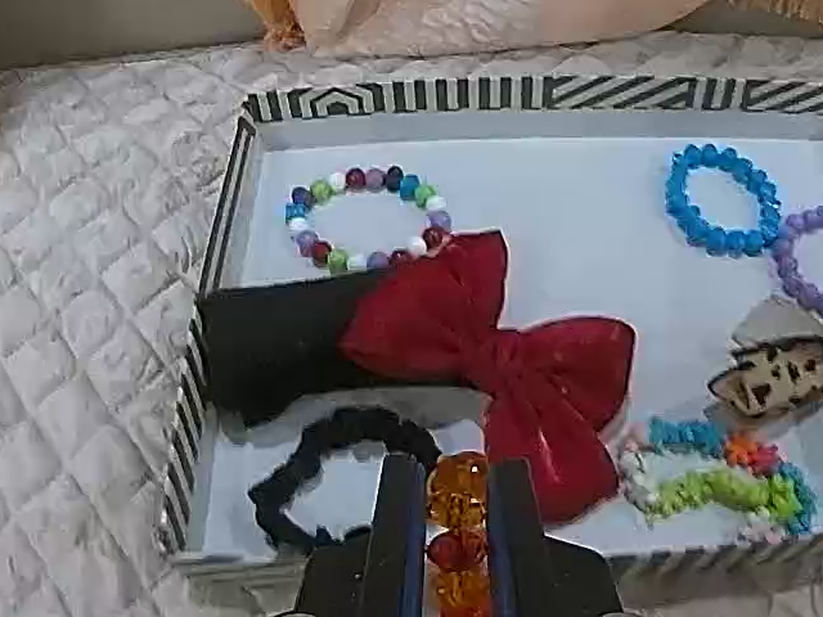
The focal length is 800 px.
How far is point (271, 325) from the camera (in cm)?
28.9
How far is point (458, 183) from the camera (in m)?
0.376
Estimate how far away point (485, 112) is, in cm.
38.2
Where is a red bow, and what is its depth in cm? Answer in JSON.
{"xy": [556, 379], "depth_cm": 28.3}
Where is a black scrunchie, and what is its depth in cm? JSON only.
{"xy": [347, 427], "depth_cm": 29.2}
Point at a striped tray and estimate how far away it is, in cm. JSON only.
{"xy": [548, 160], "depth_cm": 38.4}
